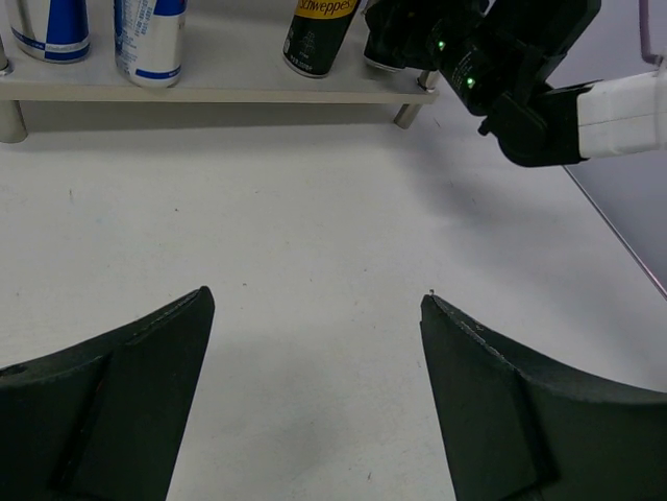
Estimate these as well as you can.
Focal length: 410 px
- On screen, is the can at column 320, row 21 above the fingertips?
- Yes.
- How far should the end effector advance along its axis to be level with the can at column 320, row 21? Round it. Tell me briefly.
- Looks like 0.34 m.
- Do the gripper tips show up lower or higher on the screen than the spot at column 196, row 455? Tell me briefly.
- The gripper tips are higher in the frame.
